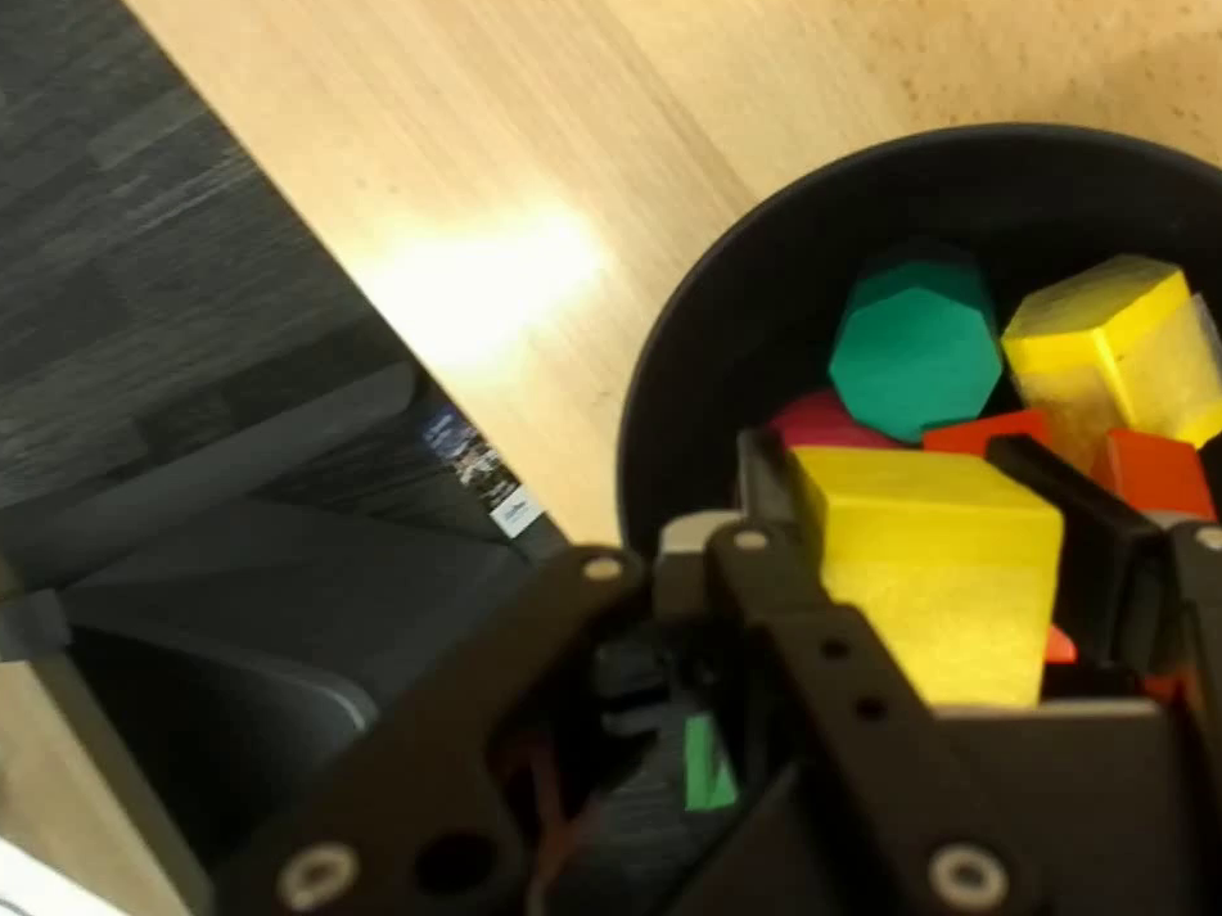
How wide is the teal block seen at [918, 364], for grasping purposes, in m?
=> 0.04 metres
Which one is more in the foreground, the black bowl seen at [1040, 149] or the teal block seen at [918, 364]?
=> the black bowl
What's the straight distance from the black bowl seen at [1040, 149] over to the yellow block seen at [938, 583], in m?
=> 0.09 metres
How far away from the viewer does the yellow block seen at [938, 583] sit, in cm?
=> 14 centimetres
